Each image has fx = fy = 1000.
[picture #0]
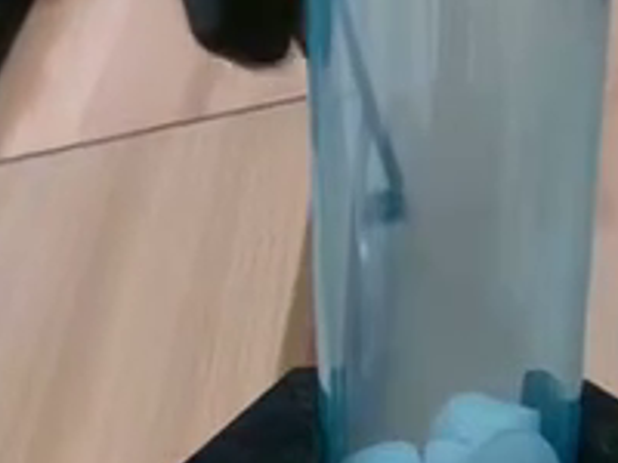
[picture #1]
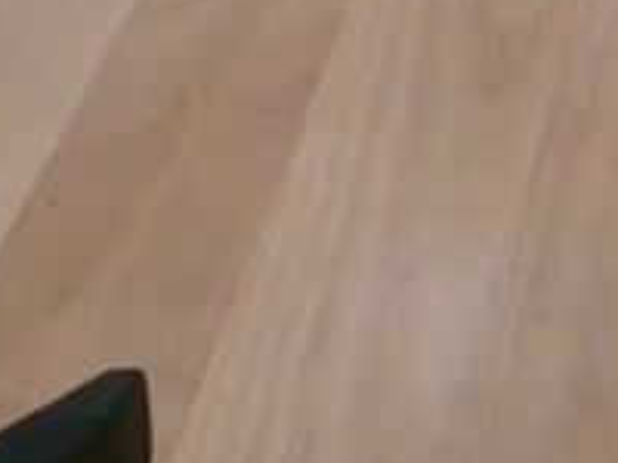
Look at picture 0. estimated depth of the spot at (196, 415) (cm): 22.3
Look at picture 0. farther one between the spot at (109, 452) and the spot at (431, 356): spot at (109, 452)
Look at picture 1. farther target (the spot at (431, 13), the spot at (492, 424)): spot at (431, 13)
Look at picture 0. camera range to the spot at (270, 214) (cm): 25.4
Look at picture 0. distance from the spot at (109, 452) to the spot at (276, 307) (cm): 5.0
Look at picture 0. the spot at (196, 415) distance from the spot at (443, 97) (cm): 16.2
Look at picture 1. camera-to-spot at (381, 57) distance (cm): 20.7
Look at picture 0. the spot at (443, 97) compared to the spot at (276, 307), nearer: spot at (443, 97)
